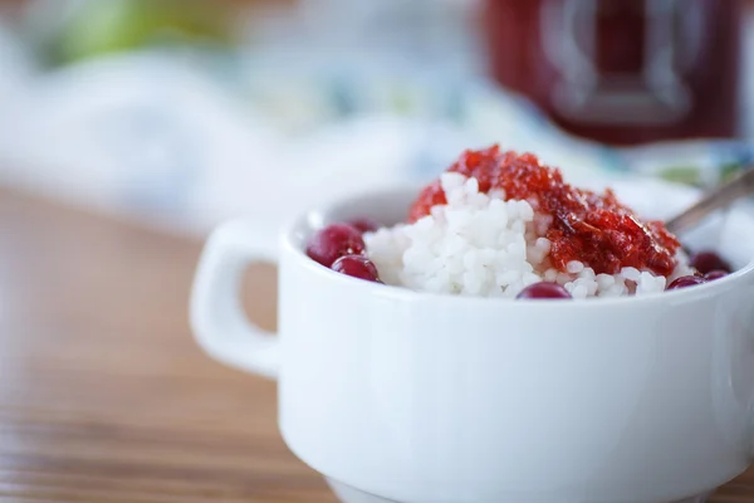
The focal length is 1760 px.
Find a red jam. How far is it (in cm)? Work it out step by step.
Position in the image: (568, 211)
Edge pixels: (453, 166), (674, 259)
Span in pixels = √((674 − 453)² + (259 − 166)²) = 240 px
Real span ≈ 5.5 cm
Distance = focal length × real span ÷ span in pixels = 1760 × 5.5 ÷ 240 = 40.3 cm
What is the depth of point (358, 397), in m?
0.377
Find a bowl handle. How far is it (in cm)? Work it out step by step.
Position in the image: (225, 301)
Edge pixels: (225, 223), (238, 367)
Span in pixels = √((238 − 225)² + (367 − 223)²) = 145 px
Real span ≈ 3.6 cm
Distance = focal length × real span ÷ span in pixels = 1760 × 3.6 ÷ 145 = 43.7 cm
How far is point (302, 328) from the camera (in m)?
0.389
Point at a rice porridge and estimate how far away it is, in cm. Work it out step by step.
Position in the image: (514, 240)
Edge pixels: (318, 233), (729, 267)
Span in pixels = √((729 − 318)² + (267 − 233)²) = 412 px
Real span ≈ 9.3 cm
Distance = focal length × real span ÷ span in pixels = 1760 × 9.3 ÷ 412 = 39.7 cm
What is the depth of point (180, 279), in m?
0.585
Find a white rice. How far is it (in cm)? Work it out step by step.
Position in the image: (490, 252)
Edge pixels: (367, 234), (691, 272)
Span in pixels = √((691 − 367)² + (272 − 234)²) = 326 px
Real span ≈ 7.3 cm
Distance = focal length × real span ÷ span in pixels = 1760 × 7.3 ÷ 326 = 39.4 cm
